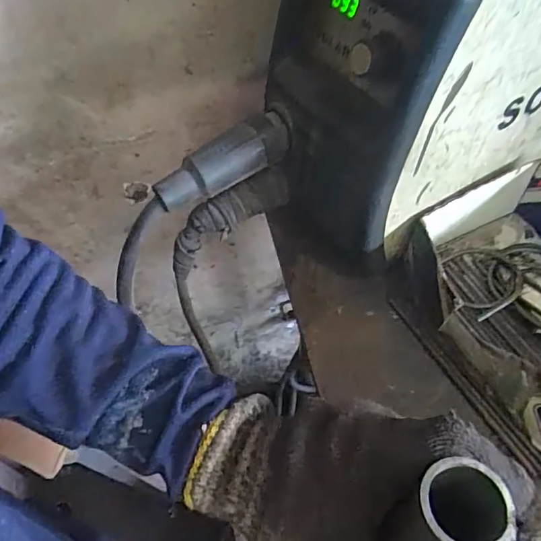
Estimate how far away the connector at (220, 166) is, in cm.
36.8
